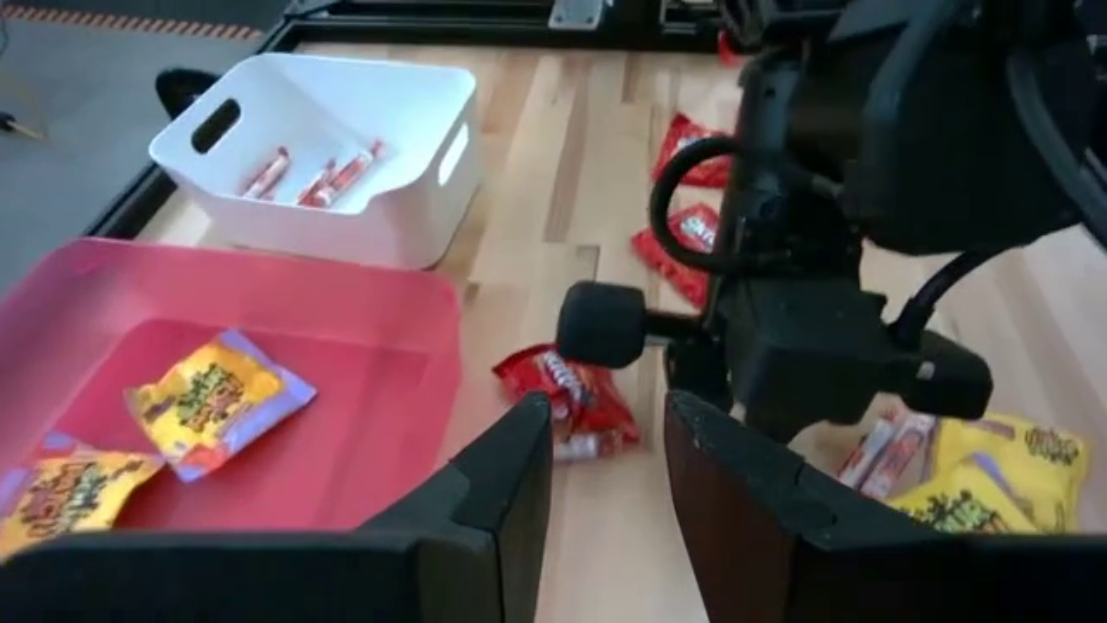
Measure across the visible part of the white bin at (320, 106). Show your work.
True size ≈ 21.9 cm
Edges: (153, 141), (480, 173)
Size in pixels = sqrt((480 - 153)^2 + (173 - 141)^2) = 329 px
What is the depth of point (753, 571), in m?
0.068
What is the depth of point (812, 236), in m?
0.209
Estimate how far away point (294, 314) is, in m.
0.352
